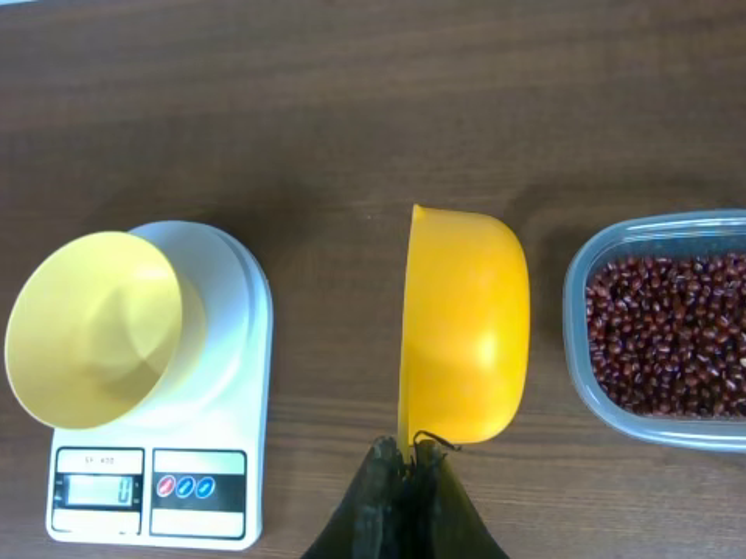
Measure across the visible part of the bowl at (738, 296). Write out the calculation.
Physical span ≈ 12.1 cm
Endpoints: (738, 211), (738, 451)
Span in the image = 451 − 211 = 240 px
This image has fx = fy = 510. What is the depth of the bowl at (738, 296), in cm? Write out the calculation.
Distance from the camera = focal length × physical span ÷ span in the image = 510 × 12.1 ÷ 240 = 25.7 cm
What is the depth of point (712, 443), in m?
0.24
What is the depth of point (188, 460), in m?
0.33
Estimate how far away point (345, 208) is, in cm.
38.7
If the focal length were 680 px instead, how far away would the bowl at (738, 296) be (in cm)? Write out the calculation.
Distance from the camera = focal length × physical span ÷ span in the image = 680 × 12.1 ÷ 240 = 34.3 cm
